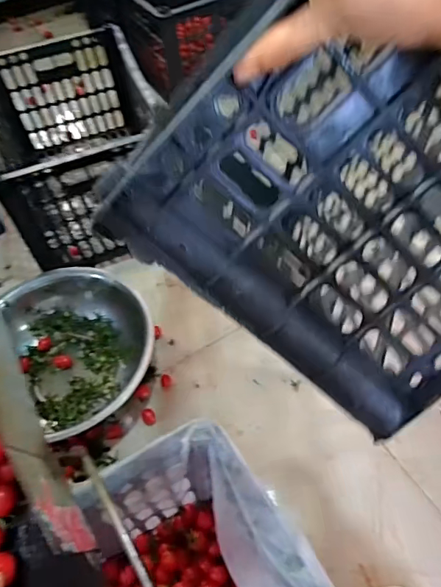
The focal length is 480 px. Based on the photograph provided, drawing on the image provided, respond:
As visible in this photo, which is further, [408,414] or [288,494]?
[288,494]

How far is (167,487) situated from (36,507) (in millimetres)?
266

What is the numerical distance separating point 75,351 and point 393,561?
0.62 m

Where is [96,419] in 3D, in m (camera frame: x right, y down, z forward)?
(-0.189, 0.192, 0.748)

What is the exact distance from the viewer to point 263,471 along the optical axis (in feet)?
2.56

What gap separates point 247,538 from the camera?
1.695 feet

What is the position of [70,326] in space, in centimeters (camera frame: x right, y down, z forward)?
(-29.2, 6.2, 94.4)

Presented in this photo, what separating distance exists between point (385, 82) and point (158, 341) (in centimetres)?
70.9

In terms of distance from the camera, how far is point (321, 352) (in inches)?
14.10

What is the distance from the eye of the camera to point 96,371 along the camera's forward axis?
893mm

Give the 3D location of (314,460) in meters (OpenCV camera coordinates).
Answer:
(0.147, 0.258, 0.766)

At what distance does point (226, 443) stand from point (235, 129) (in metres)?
0.36

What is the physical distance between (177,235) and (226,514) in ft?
1.18

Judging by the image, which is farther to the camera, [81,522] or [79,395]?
[79,395]

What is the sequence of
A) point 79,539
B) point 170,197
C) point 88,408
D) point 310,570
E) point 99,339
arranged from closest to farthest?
point 170,197, point 79,539, point 310,570, point 88,408, point 99,339

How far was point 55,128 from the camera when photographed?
1214 mm

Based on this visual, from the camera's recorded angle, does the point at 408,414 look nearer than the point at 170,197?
No

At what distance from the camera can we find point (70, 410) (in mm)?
846

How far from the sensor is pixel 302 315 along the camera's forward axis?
1.151 ft

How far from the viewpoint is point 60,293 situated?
0.93 m

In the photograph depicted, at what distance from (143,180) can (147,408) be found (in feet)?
2.02

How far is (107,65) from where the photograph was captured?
113.8 cm

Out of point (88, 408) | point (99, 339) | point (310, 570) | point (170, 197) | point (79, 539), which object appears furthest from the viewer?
point (99, 339)
